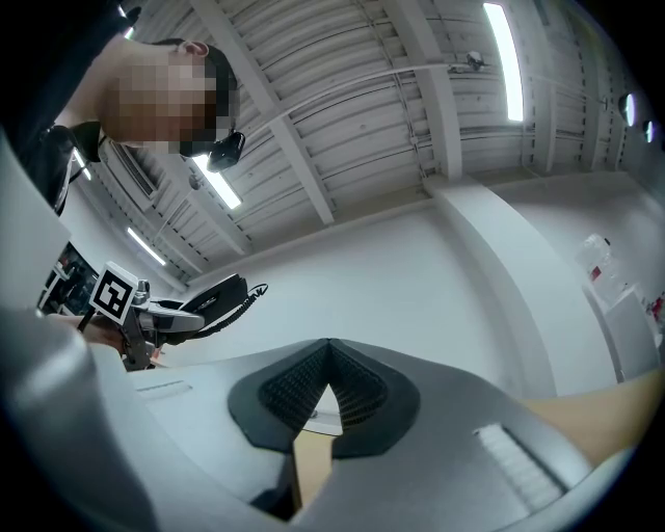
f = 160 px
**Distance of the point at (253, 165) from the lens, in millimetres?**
Its depth is about 1765 millimetres.

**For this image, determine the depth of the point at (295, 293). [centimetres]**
It's roughly 169.0 centimetres from the lens.

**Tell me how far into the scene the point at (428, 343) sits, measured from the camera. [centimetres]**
That's 84.7 centimetres.

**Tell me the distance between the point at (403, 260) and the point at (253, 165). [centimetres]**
It's about 218.0 centimetres.

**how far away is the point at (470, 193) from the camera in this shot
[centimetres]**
I'd estimate 113.7 centimetres.

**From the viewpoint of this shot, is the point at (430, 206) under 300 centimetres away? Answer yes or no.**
yes

